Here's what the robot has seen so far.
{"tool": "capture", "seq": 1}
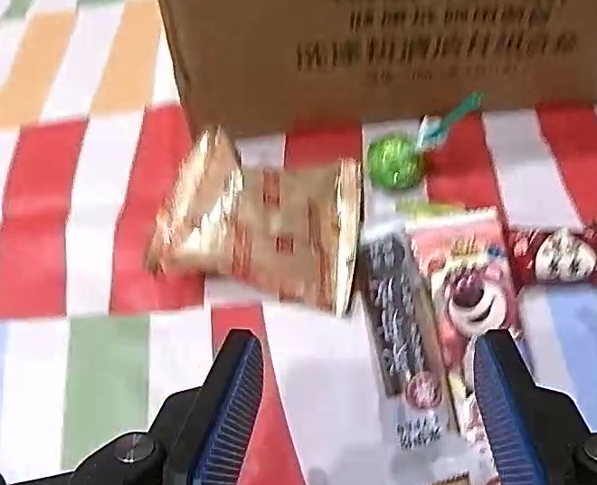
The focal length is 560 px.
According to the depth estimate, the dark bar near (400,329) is 20.2 cm from the camera.
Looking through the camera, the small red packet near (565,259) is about 20.9 cm away.
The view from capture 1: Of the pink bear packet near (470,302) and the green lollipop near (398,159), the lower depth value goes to the pink bear packet.
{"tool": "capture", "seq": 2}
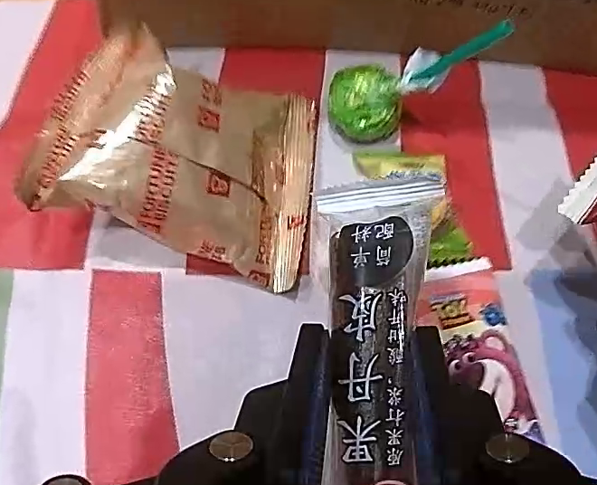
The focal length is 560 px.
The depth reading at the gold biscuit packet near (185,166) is 14.2 cm.
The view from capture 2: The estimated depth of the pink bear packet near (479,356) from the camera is 15.1 cm.
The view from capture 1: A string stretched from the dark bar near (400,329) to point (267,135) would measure 11.9 cm.
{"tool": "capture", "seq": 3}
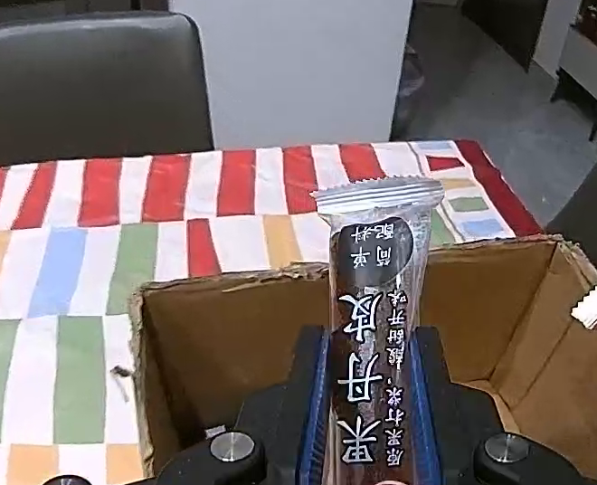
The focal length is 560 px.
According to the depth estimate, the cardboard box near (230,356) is 29.4 cm from the camera.
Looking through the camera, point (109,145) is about 67.0 cm away.
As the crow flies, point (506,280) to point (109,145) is 53.3 cm.
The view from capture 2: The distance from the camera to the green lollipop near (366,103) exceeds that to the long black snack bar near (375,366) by 5.8 cm.
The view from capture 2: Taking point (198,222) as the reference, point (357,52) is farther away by 5.8 cm.
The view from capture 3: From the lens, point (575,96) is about 236.0 cm away.
